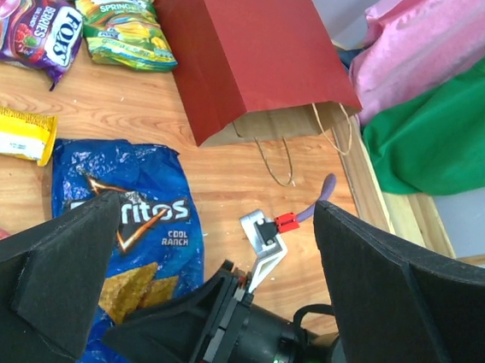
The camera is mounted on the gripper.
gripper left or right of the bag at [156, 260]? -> right
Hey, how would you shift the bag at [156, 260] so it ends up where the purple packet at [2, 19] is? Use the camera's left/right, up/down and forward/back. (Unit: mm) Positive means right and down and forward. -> (-174, -268, 5)
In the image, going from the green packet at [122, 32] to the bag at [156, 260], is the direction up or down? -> down
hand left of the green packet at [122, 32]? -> no
